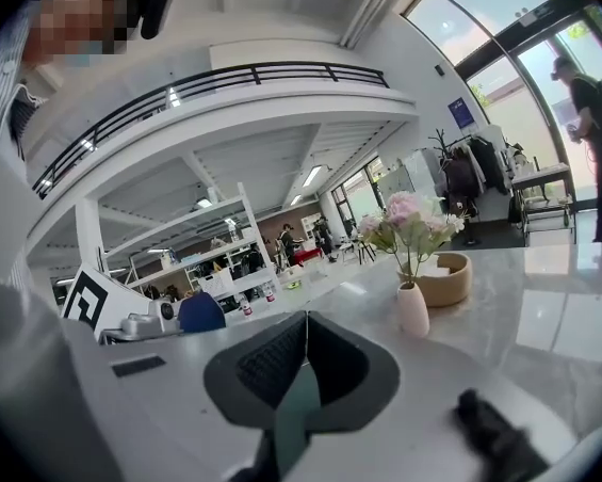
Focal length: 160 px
**Question:** Which sits in front relative to the camera, point (278, 133) or the flowers? Answer in JSON.
**Answer:** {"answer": "flowers"}

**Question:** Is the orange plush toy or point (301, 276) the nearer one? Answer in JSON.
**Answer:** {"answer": null}

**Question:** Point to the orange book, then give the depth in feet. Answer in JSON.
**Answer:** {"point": null, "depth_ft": null}

**Question:** Please report the distance between the lens and point (390, 96). (in feet) Answer in JSON.
**Answer:** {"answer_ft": 6.2}

**Question:** What's the z-distance of point (279, 158) from the camera? (in feet) Answer in JSON.
**Answer:** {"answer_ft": 10.1}

